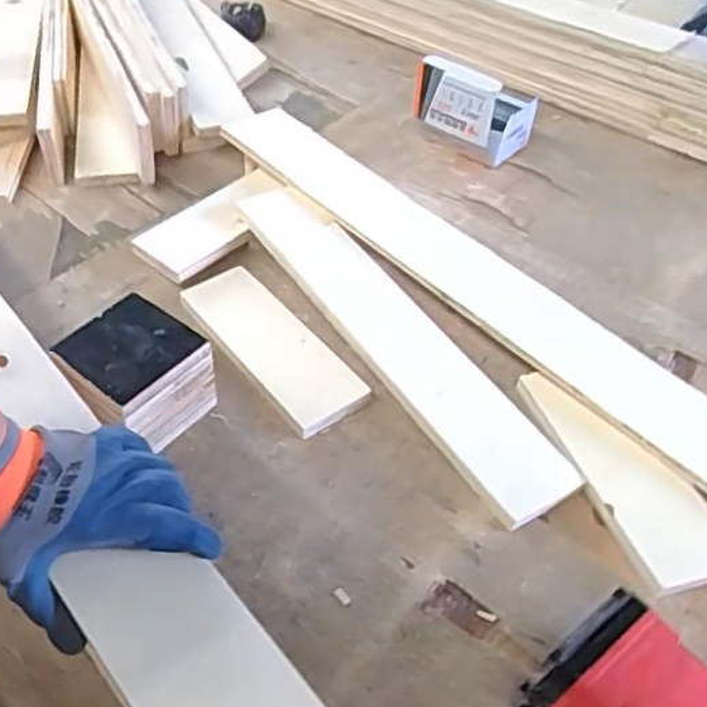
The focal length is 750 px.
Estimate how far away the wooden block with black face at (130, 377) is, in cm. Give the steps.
Edges: (91, 318), (205, 417)
Physical size ~ 12.0 cm
Size in pixels = sqrt((205 - 91)**2 + (417 - 318)**2) = 151 px
Distance = focal length * physical size / size in pixels = 750 * 12.0 / 151 = 59.6 cm
